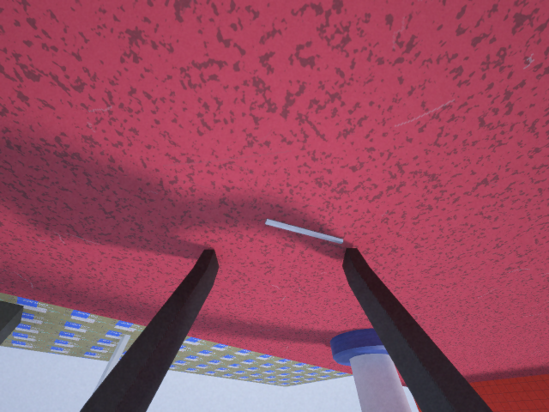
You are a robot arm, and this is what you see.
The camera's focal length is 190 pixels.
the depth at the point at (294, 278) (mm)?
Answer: 155 mm
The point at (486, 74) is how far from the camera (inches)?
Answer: 2.6 in
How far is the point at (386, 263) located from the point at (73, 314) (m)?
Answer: 2.787 m
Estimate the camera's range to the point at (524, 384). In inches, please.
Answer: 16.9 in
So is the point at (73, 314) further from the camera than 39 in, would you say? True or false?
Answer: true
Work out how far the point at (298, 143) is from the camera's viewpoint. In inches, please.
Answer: 3.3 in
